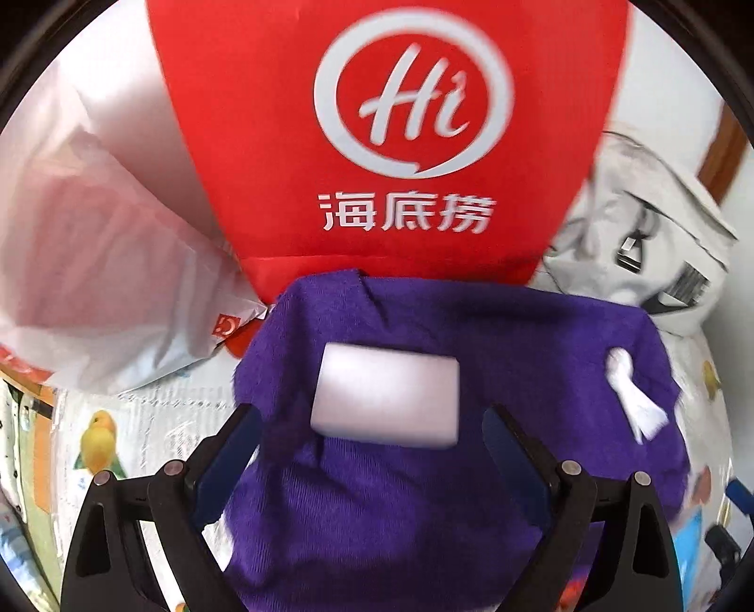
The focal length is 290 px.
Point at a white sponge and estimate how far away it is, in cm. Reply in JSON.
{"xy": [385, 396], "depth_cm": 15.4}
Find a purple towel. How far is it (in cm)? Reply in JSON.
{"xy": [471, 424], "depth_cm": 17.7}
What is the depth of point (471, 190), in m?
0.134
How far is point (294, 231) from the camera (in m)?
0.162
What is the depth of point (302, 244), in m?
0.172
